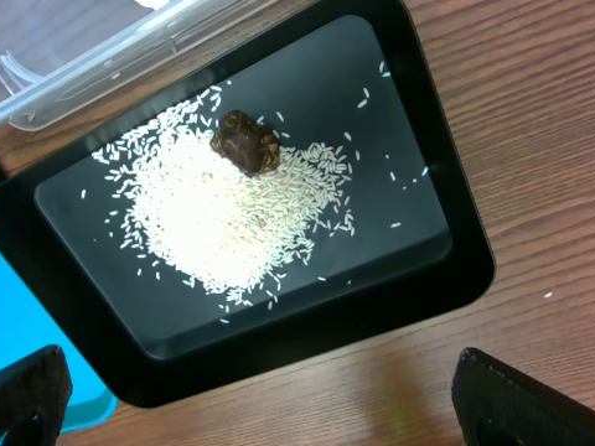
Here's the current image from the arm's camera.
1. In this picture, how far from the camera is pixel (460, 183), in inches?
9.0 in from the camera.
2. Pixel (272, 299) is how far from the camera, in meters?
0.294 m or so.
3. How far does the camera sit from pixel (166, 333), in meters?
Roughly 0.310 m from the viewpoint.
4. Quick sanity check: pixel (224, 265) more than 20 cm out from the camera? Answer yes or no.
yes
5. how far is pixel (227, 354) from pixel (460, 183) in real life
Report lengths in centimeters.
20.1 cm or so.
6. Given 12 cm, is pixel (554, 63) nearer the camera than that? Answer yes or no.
no
